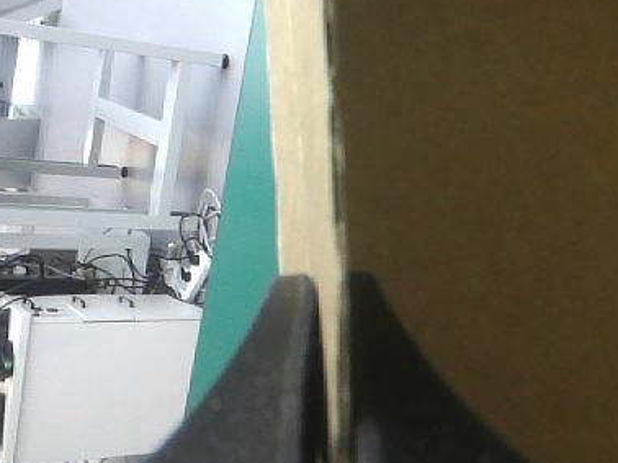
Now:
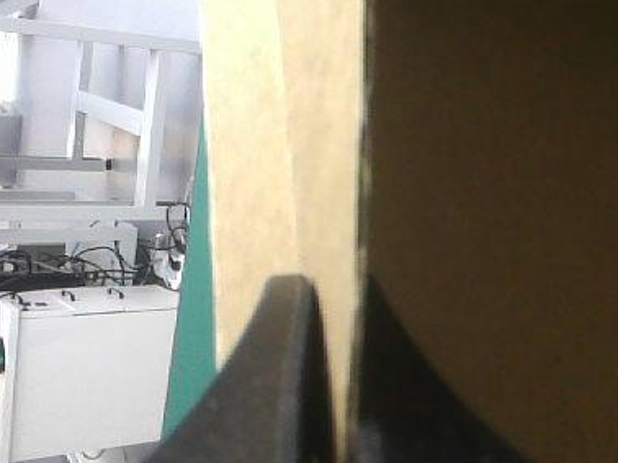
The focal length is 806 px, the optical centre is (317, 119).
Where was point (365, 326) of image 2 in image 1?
on the gripper
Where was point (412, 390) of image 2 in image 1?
on the gripper
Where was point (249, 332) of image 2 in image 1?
on the gripper
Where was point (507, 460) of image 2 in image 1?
on the gripper
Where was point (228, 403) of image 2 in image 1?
on the gripper
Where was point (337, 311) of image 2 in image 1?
moved
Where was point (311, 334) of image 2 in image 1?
on the gripper
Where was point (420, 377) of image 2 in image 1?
on the gripper
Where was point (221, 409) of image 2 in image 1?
on the gripper
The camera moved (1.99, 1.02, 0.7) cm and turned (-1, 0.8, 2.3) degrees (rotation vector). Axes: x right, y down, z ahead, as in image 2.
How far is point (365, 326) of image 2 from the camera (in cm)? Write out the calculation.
Same point in image 1: it moves with the camera, so can't triangulate
Estimated depth ≈ 9.7 cm
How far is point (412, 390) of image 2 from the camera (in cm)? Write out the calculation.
Same point in image 1: it moves with the camera, so can't triangulate
Estimated depth ≈ 8.4 cm
